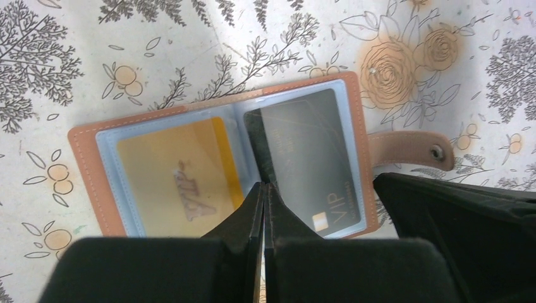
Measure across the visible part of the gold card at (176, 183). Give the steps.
Actual size ≈ 5.4 cm
Edges: (133, 195), (235, 168)
Size in pixels = √((235 − 133)² + (195 − 168)²) = 106 px
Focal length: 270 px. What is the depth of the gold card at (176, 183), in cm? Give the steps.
Depth = focal length × actual size / size in pixels = 270 × 5.4 / 106 = 13.8 cm
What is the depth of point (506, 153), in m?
0.201
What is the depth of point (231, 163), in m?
0.146
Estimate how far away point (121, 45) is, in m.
0.137
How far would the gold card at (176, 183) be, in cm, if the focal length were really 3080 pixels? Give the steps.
Depth = focal length × actual size / size in pixels = 3080 × 5.4 / 106 = 156.9 cm
